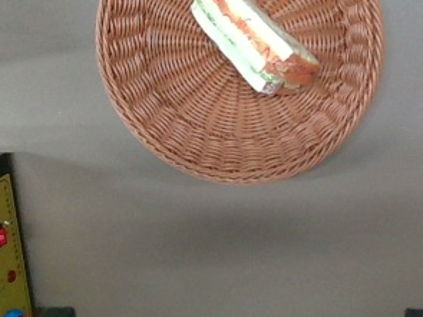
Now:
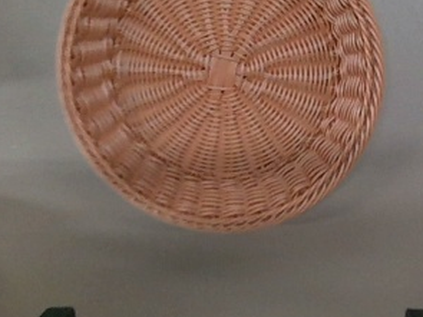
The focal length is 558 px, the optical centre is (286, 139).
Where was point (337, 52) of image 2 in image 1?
[343, 22]
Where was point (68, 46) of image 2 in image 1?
[105, 22]
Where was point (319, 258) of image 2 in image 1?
[330, 211]
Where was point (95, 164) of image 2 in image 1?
[130, 125]
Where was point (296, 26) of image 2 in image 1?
[305, 0]
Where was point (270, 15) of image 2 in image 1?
out of view
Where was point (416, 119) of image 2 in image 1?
[417, 83]
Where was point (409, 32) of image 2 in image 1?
[409, 3]
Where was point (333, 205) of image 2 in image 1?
[342, 162]
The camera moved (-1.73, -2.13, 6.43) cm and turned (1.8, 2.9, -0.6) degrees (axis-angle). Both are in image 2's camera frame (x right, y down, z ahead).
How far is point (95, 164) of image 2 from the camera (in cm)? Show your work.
In image 1: (130, 125)
Lens distortion: small
Without the rotation = (130, 125) rotated by (-1.8, -2.9, 0.6) degrees = (99, 141)
Disparity in y = 141 - 164 = -23 px
Pixels from centre = 141 - 139 = 2 px
Depth = (focal length * move down - pixels from centre * move ahead) / disparity = (558 * (-2.13) - 2 * 6.43) / (-23) = (-1188.54 - 12.86) / (-23) = -1201.4 / (-23) = 52.2 cm
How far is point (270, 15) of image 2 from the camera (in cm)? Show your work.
In image 1: out of view, so can't triangulate
Depth: about 53.3 cm
